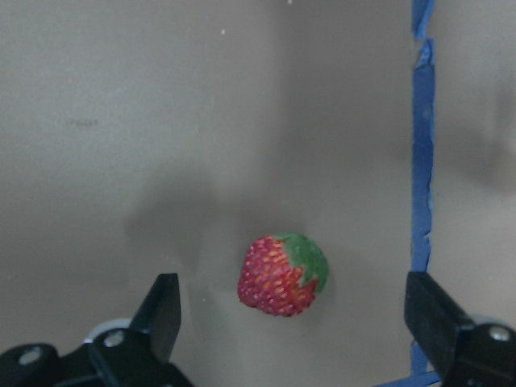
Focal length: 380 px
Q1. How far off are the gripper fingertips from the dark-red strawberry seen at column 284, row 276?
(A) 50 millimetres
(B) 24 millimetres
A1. (B) 24 millimetres

